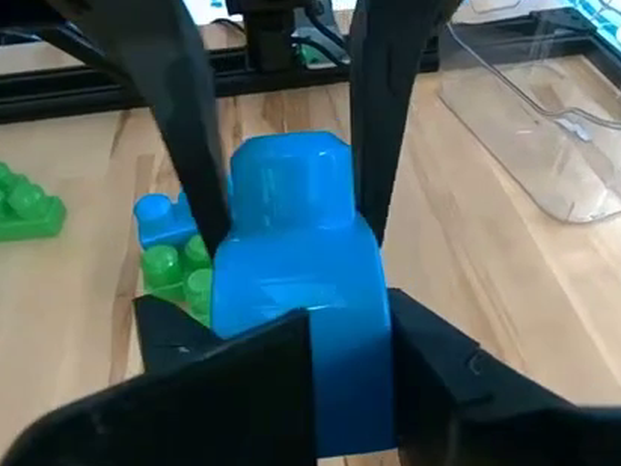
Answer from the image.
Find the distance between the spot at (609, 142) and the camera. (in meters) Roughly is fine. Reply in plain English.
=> From the viewpoint of this photo, the spot at (609, 142) is 0.33 meters away.
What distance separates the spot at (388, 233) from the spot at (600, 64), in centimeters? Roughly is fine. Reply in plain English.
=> Taking depth into account, the spot at (388, 233) and the spot at (600, 64) are 36 centimeters apart.
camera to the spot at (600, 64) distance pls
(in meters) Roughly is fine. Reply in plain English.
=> The camera sees the spot at (600, 64) at a depth of 0.54 meters.
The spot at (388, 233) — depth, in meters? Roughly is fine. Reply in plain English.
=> The spot at (388, 233) lies at roughly 0.40 meters from the camera.
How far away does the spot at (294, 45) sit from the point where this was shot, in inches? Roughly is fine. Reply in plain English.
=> Seen from the camera, the spot at (294, 45) lies at a depth of 21 inches.
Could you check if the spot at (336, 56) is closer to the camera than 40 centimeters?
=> No.
